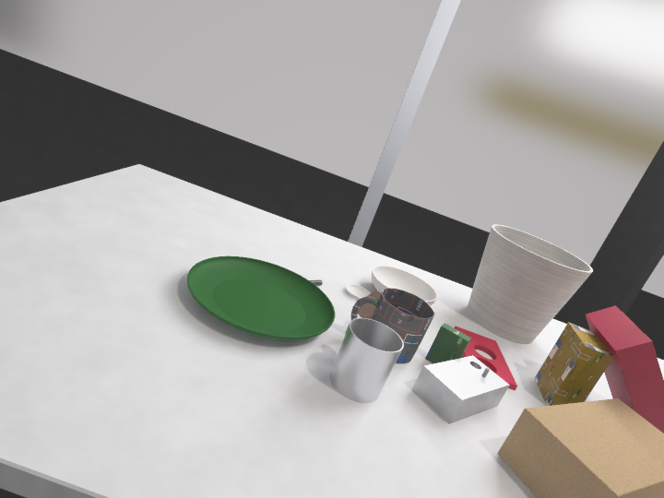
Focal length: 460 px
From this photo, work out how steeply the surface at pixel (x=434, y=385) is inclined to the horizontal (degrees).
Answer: 89°
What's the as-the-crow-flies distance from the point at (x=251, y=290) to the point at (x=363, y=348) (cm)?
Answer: 25.3 centimeters
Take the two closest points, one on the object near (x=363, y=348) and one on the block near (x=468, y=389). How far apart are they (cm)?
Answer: 5.6 centimeters
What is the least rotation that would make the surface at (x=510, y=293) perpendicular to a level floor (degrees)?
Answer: 9°
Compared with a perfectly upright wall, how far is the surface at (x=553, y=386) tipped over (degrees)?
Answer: 0°
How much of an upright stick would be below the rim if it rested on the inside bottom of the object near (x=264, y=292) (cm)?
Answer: 2.0 centimeters
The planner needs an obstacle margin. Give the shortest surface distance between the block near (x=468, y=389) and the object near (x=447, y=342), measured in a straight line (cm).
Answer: 0.6 centimeters
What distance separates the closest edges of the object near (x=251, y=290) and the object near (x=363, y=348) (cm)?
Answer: 3.1 centimeters
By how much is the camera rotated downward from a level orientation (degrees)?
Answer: 19°
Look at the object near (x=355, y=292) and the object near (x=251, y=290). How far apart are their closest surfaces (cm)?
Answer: 8.5 centimeters
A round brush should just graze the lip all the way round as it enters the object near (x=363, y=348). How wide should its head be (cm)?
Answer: 6.8 centimeters
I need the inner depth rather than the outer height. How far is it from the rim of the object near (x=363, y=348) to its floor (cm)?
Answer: 7.6 centimeters
